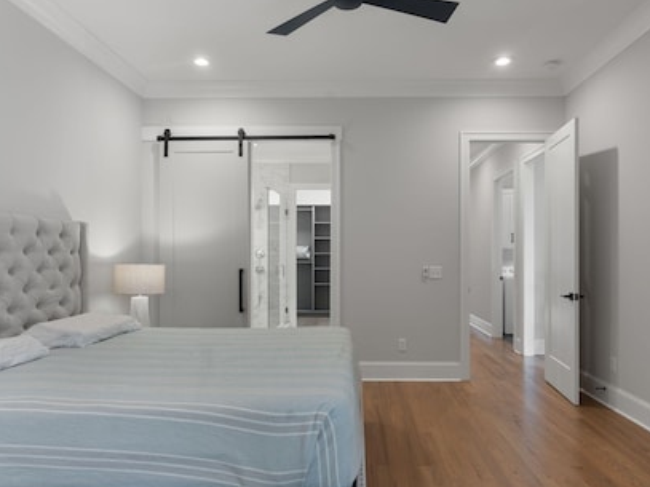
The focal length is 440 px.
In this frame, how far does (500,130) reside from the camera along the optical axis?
3.93 m

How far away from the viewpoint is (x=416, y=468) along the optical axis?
228 cm

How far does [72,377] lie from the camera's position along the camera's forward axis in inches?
67.7

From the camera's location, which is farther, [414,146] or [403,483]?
[414,146]

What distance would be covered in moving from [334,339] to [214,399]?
1.08 meters

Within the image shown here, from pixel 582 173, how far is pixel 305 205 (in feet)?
17.2

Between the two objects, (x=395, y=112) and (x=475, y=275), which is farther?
(x=475, y=275)

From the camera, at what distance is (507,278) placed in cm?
601

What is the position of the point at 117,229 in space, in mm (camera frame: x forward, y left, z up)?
(3716, 1670, 113)

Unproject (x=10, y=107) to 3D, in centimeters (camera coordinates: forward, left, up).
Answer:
(261, 174, 75)

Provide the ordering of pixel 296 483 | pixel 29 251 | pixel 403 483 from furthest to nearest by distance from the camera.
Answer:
1. pixel 29 251
2. pixel 403 483
3. pixel 296 483

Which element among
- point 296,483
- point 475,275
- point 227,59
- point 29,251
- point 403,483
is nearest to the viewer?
point 296,483

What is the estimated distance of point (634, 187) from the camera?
9.48 ft

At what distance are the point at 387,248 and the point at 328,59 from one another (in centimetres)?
164

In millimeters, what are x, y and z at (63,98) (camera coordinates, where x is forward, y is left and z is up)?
(3057, 1709, 953)

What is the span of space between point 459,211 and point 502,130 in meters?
0.84

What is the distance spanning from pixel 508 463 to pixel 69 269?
291cm

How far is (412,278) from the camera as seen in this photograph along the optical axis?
155 inches

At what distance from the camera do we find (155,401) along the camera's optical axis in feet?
4.76

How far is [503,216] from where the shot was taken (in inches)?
235

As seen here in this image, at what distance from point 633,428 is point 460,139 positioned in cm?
259

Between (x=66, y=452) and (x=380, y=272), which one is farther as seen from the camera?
(x=380, y=272)

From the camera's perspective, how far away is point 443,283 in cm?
391
